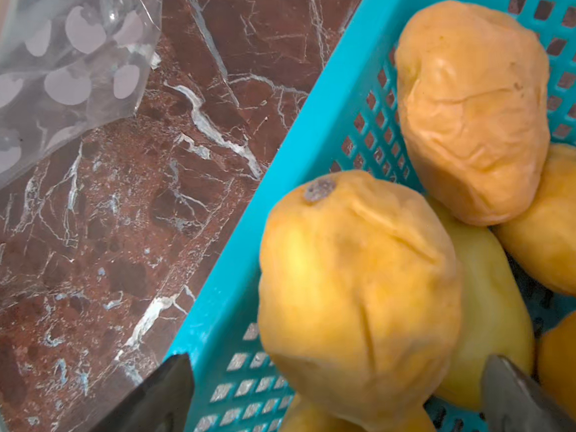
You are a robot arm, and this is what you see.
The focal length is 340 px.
(1) Suppose the image is mirrored across its vertical midline. Is the lumpy orange oval potato at pixel (469, 60) then left or right of centre?
[a] left
[b] right
Solution: [a]
(2) Suppose the image is mirrored top-to-bottom; is the bright yellow wrinkled potato at pixel (360, 284) then positioned lower in it than the lumpy orange oval potato at pixel (469, 60)?
[a] no
[b] yes
Solution: [a]
(3) From the camera's view, does putting your hand on the right side of the lumpy orange oval potato at pixel (469, 60) and pushing move the lumpy orange oval potato at pixel (469, 60) toward the bright yellow wrinkled potato at pixel (360, 284)?
[a] yes
[b] no
Solution: [a]
(4) If this photo were flipped upside down, would the lumpy orange oval potato at pixel (469, 60) appear above the bright yellow wrinkled potato at pixel (360, 284)?
[a] no
[b] yes
Solution: [a]
